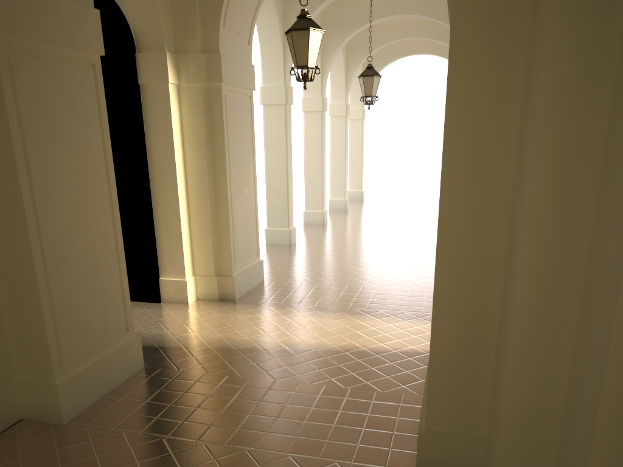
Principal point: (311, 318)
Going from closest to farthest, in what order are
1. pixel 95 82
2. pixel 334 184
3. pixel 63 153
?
pixel 63 153, pixel 95 82, pixel 334 184

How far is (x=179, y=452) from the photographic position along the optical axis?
4.89 m

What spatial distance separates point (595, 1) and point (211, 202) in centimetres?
730

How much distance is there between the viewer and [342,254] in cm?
1322

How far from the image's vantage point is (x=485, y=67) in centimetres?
349

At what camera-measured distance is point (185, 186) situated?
8964 millimetres

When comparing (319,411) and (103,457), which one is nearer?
(103,457)

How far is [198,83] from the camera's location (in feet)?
27.5

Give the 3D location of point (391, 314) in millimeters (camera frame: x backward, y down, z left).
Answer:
(-8675, -71, -1303)

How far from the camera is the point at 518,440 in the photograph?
10.4 feet

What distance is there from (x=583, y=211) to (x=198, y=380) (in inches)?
186

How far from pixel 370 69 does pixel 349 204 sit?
1242cm

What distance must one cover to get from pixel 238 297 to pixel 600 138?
297 inches

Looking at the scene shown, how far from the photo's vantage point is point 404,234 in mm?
15910

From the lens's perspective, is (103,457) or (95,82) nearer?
(103,457)

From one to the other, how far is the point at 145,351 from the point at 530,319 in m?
5.55

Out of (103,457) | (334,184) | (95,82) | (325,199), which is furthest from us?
(334,184)

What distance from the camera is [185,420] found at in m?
5.44

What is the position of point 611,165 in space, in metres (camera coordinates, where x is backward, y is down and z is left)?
(-2.31, -0.66, -1.30)

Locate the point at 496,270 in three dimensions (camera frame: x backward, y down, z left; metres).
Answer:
(-3.88, -0.35, -1.34)

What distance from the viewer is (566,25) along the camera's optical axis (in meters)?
2.48

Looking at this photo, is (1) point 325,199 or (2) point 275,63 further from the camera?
(1) point 325,199

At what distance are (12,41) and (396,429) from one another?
4.85m
